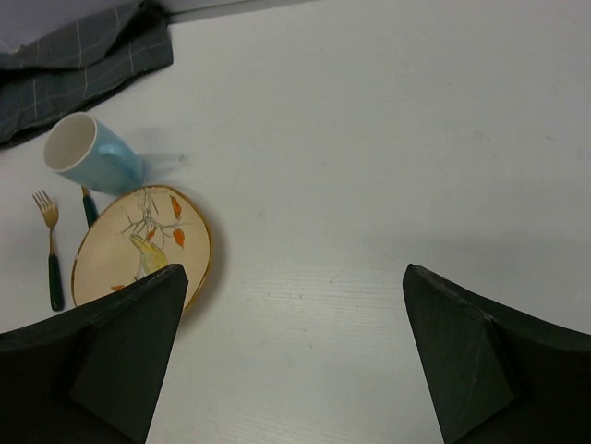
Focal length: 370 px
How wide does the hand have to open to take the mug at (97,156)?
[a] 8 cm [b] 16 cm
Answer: [a]
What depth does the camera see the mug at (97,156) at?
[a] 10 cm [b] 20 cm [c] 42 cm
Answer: [c]
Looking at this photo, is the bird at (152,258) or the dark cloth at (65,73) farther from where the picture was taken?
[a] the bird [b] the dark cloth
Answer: [b]
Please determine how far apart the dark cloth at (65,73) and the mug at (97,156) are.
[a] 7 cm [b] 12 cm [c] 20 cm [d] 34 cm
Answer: [d]
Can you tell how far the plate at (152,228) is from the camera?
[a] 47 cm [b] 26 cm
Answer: [a]
